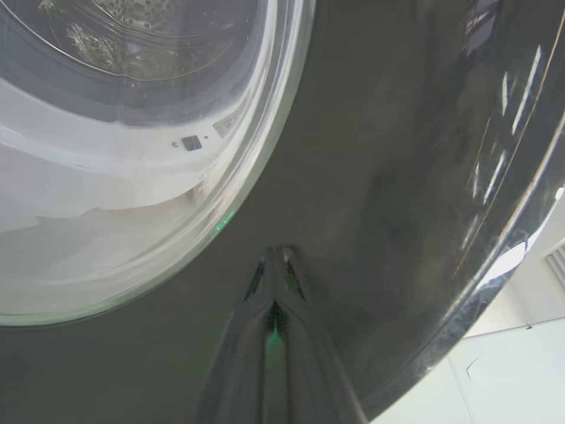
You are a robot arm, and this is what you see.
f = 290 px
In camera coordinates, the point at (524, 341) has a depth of 1.2 metres.
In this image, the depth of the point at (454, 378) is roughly 1.2 metres.
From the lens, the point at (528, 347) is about 1.2 metres away.
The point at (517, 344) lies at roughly 1.2 metres from the camera.
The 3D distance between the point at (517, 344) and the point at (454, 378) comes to 0.3 metres.
